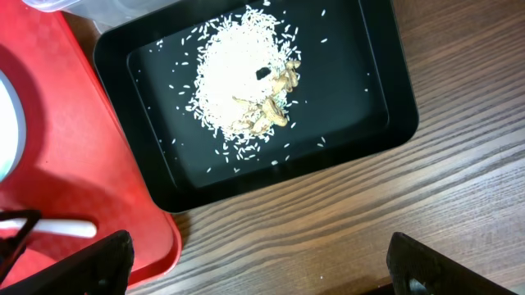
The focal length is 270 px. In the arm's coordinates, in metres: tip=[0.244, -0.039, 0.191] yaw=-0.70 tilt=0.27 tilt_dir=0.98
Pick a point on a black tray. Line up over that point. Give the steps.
Black tray: pixel (354, 87)
Spot straight below the gripper: (266, 149)
Offset right in the picture ~ 0.091 m
Offset up in the picture ~ 0.066 m
Picture right, in the arm's axes = (cos(yaw), sin(yaw)) = (cos(-0.70), sin(-0.70)) = (0.765, -0.644)
Picture up, in the arm's axes = (-sin(yaw), cos(yaw)) = (0.644, 0.765)
Move = offset right * picture right + offset up * picture up = 0.091 * (0.765, -0.644) + 0.066 * (0.644, 0.765) = (0.112, -0.008) m
Goal = tip + move = (0.244, -0.039) + (0.112, -0.008) = (0.356, -0.047) m
Distance to move = sqrt(0.112**2 + (-0.008)**2) = 0.112 m
Lined up before the move (within 0.02 m)? 0.112 >= 0.02, so no
